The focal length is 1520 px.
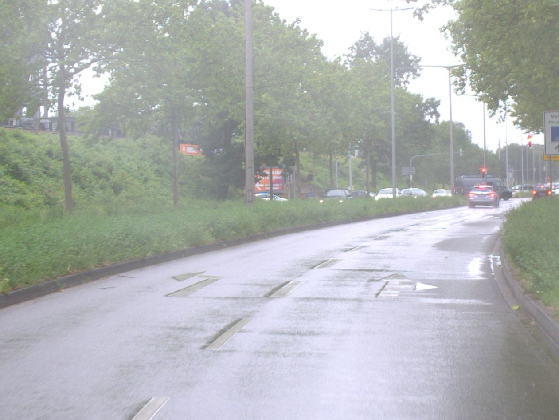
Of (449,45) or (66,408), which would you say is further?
(449,45)

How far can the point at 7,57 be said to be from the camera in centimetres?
5115

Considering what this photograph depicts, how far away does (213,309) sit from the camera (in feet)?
56.4

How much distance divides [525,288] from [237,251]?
34.8 ft

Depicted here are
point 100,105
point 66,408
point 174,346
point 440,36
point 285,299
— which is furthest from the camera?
point 100,105

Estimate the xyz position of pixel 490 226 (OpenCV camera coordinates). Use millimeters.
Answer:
(2320, 178, 16613)

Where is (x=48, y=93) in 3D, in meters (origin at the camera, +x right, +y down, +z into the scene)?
(-8.86, -4.44, 58.53)

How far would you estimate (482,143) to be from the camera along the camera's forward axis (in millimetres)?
16755

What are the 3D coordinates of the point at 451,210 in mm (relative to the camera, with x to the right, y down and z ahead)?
(1915, 4, 16825)

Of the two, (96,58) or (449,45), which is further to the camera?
(96,58)

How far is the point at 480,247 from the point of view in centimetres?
1669

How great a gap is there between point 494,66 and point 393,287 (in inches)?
164

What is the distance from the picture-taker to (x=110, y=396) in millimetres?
10531

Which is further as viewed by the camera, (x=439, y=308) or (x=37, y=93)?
(x=37, y=93)

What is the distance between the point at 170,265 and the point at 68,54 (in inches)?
1177

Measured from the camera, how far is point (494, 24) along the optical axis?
1666 centimetres

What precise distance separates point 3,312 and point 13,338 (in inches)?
111

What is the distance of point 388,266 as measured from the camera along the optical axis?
16914 millimetres

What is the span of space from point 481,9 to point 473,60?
0.56 m

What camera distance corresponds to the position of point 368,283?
55.1 feet

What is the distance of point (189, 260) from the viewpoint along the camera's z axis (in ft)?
87.6

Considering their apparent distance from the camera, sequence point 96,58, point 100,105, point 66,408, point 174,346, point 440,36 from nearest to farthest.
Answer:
point 66,408
point 174,346
point 440,36
point 96,58
point 100,105

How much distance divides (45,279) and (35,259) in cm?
30
